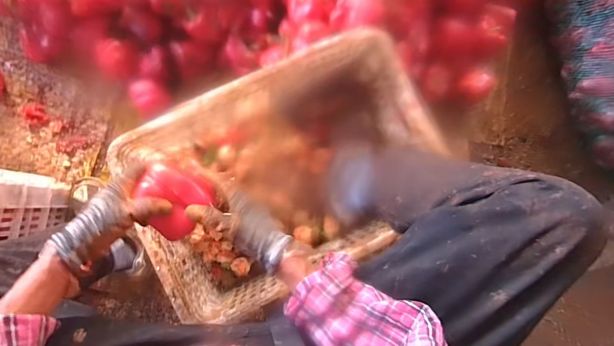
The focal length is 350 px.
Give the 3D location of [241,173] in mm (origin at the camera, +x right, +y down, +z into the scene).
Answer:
(-127, 1, 684)

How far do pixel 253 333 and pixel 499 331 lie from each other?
27.5 cm

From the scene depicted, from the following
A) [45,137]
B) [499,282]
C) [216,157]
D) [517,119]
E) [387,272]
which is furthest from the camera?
[517,119]

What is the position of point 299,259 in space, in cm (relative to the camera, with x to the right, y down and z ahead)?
(-0.9, 10.5, 42.9)

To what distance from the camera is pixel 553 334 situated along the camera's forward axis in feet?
2.605

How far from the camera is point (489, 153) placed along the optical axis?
842mm

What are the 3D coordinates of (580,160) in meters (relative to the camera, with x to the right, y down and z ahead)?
(0.623, -0.027, 0.801)

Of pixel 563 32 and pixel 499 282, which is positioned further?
pixel 563 32

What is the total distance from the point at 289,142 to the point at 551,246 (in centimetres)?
46.8

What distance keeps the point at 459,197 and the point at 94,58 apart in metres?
0.786

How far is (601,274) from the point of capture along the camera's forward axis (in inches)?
30.73

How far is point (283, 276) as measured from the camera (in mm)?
429

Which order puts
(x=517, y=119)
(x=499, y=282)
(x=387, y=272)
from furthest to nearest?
(x=517, y=119), (x=387, y=272), (x=499, y=282)

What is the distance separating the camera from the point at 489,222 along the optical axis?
0.388 meters

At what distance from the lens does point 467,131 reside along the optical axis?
840 mm

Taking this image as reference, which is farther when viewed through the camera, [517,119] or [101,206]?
[517,119]

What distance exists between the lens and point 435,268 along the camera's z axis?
40.0cm

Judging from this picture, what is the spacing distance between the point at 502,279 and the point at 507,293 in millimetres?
14

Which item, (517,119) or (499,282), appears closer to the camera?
(499,282)

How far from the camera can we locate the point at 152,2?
693 mm

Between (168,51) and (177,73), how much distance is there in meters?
0.056

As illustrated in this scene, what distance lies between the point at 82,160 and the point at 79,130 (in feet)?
0.216

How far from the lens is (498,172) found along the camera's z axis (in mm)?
457
